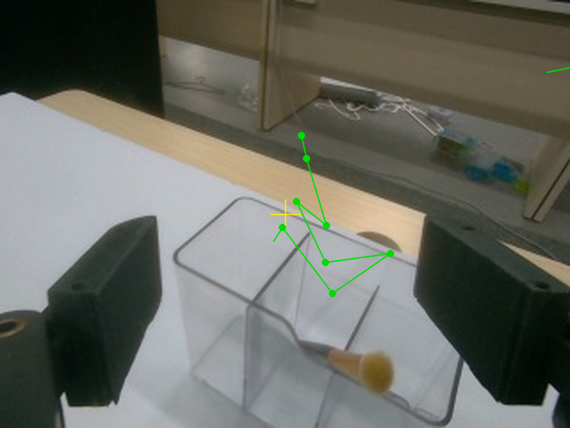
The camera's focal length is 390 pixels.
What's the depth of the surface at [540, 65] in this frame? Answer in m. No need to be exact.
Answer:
1.27 m
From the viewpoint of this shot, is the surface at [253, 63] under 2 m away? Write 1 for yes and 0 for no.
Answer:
0
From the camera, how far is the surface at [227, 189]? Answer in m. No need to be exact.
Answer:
0.39 m
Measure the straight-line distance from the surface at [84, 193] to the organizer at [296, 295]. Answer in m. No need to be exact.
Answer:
0.26 m
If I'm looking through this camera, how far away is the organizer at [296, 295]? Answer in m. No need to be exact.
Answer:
0.22 m
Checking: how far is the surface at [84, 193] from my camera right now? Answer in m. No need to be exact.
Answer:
0.36 m
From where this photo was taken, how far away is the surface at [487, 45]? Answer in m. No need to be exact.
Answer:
1.31 m
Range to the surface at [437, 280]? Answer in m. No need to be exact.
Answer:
0.10 m
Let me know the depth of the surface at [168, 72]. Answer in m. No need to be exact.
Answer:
2.43 m
